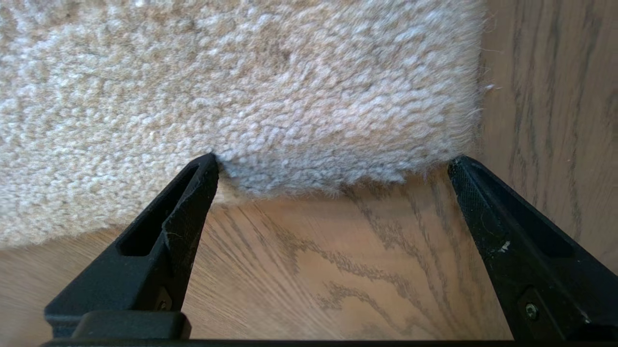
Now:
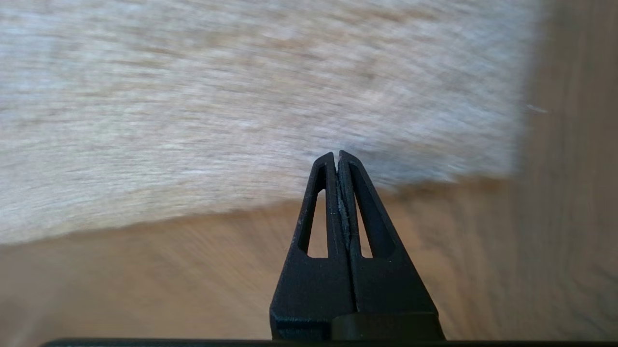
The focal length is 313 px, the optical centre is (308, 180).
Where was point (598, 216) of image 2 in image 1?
[576, 210]
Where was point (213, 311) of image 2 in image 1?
hidden
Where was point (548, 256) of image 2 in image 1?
hidden
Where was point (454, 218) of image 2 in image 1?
[419, 219]
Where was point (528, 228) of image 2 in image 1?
hidden
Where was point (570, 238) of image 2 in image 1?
hidden
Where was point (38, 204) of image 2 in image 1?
out of view
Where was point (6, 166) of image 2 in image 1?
out of view
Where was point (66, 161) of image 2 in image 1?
out of view
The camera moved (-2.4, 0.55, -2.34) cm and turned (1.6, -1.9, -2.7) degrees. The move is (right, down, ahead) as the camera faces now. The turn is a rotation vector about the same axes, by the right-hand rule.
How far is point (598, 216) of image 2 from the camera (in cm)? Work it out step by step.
Same point in image 1: (576, 210)
Lens distortion: small
With the camera's turn undone = (576, 210) rotated by (-1.6, 1.9, 2.7) degrees = (594, 233)
Shift in y = 233 − 216 = 17 px
Pixels from centre = 233 − 180 = 53 px
Depth = (focal length × move down − pixels from centre × move ahead) / shift = (313 × 0.55 − 53 × (-2.34)) / 17 = (172.15 − (-124.02)) / 17 = 296.17 / 17 = 17.4 cm
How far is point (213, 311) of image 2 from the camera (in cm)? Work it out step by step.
Same point in image 1: hidden, so can't triangulate
Depth ≈ 33.0 cm
